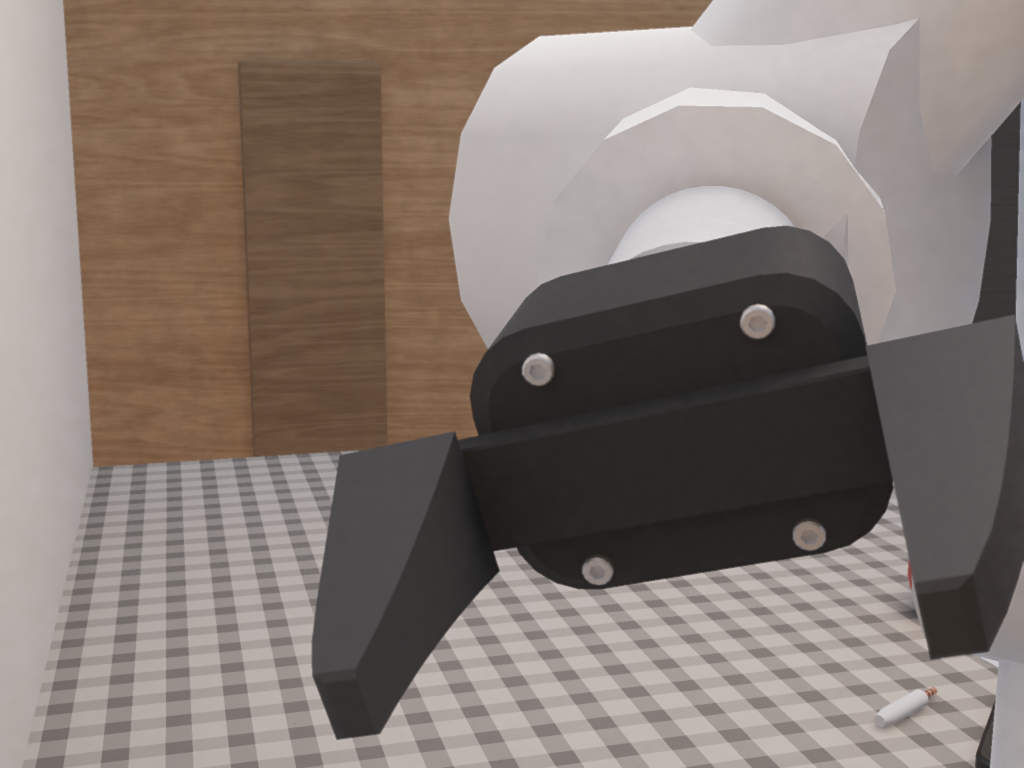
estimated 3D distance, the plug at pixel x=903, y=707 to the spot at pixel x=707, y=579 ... 211 mm
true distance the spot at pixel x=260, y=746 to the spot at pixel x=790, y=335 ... 459 mm
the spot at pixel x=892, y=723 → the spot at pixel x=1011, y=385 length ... 483 mm
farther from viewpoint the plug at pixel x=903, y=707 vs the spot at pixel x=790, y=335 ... the plug at pixel x=903, y=707
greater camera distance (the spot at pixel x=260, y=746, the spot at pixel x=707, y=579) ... the spot at pixel x=707, y=579
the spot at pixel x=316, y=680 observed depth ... 143 mm
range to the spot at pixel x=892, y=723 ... 592 mm
